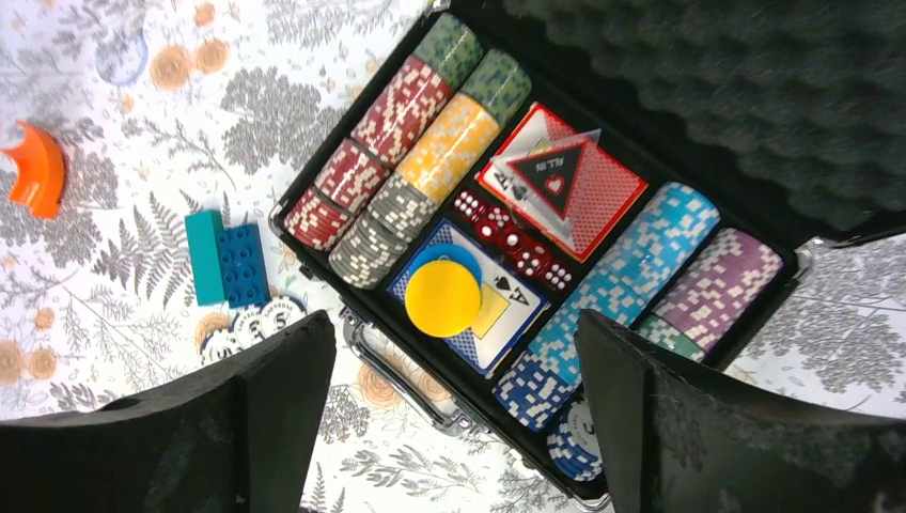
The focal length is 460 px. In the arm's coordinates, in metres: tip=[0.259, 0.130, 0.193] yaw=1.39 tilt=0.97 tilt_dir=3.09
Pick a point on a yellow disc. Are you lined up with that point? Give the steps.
Yellow disc: at (441, 289)
Spot straight below the gripper: (505, 309)
Error right in the picture ≈ -0.040 m
Error up in the picture ≈ 0.014 m
Picture right, in the arm's axes = (cos(yaw), sin(yaw)) = (cos(1.39), sin(1.39)) = (0.180, 0.984)
Picture up, in the arm's axes = (-sin(yaw), cos(yaw)) = (-0.984, 0.180)
Move = error right × picture right + error up × picture up = -0.040 × (0.180, 0.984) + 0.014 × (-0.984, 0.180) = (-0.021, -0.037) m
Target = tip + move = (0.259, 0.130) + (-0.021, -0.037) = (0.238, 0.093) m
Distance to move = √((-0.021)² + (-0.037)²) = 0.043 m
Lined up (within 0.02 m)? 0.043 ≥ 0.02, so no
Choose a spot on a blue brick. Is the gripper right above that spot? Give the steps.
Blue brick: at (244, 271)
Spot straight below the gripper: (505, 309)
Error right in the picture ≈ -0.206 m
Error up in the picture ≈ 0.030 m
Picture right, in the arm's axes = (cos(yaw), sin(yaw)) = (cos(1.39), sin(1.39)) = (0.180, 0.984)
Picture up, in the arm's axes = (-sin(yaw), cos(yaw)) = (-0.984, 0.180)
Move = error right × picture right + error up × picture up = -0.206 × (0.180, 0.984) + 0.030 × (-0.984, 0.180) = (-0.067, -0.197) m
Target = tip + move = (0.259, 0.130) + (-0.067, -0.197) = (0.192, -0.067) m
Distance to move = √((-0.067)² + (-0.197)²) = 0.208 m
Lined up (within 0.02 m)? 0.208 ≥ 0.02, so no
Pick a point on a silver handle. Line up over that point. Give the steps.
Silver handle: at (451, 424)
Spot straight below the gripper: (505, 309)
Error right in the picture ≈ -0.042 m
Error up in the picture ≈ -0.082 m
Picture right, in the arm's axes = (cos(yaw), sin(yaw)) = (cos(1.39), sin(1.39)) = (0.180, 0.984)
Picture up, in the arm's axes = (-sin(yaw), cos(yaw)) = (-0.984, 0.180)
Move = error right × picture right + error up × picture up = -0.042 × (0.180, 0.984) + (-0.082) × (-0.984, 0.180) = (0.073, -0.056) m
Target = tip + move = (0.259, 0.130) + (0.073, -0.056) = (0.332, 0.074) m
Distance to move = √(0.073² + (-0.056)²) = 0.092 m
Lined up to begin with (within 0.02 m)? 0.092 ≥ 0.02, so no
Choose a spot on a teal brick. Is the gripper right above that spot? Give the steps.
Teal brick: at (202, 221)
Spot straight below the gripper: (505, 309)
Error right in the picture ≈ -0.244 m
Error up in the picture ≈ 0.070 m
Picture right, in the arm's axes = (cos(yaw), sin(yaw)) = (cos(1.39), sin(1.39)) = (0.180, 0.984)
Picture up, in the arm's axes = (-sin(yaw), cos(yaw)) = (-0.984, 0.180)
Move = error right × picture right + error up × picture up = -0.244 × (0.180, 0.984) + 0.070 × (-0.984, 0.180) = (-0.113, -0.227) m
Target = tip + move = (0.259, 0.130) + (-0.113, -0.227) = (0.146, -0.097) m
Distance to move = √((-0.113)² + (-0.227)²) = 0.254 m
Lined up (within 0.02 m)? 0.254 ≥ 0.02, so no
